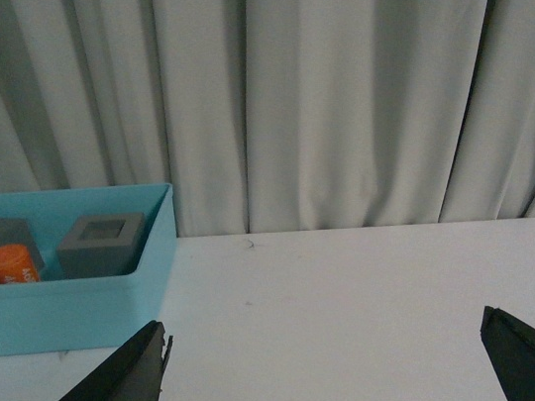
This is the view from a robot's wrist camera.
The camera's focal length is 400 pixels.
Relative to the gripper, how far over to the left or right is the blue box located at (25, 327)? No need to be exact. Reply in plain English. About 28cm left, I think.
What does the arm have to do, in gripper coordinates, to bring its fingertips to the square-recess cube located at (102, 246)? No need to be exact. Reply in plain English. Shift 22cm left, 18cm down and 33cm forward.
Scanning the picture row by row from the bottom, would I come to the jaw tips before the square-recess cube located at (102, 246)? Yes.
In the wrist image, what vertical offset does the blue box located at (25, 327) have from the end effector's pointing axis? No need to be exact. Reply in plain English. 22cm down relative to the gripper axis.
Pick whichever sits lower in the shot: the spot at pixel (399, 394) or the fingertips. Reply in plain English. In the shot, the spot at pixel (399, 394) appears lower than the fingertips.
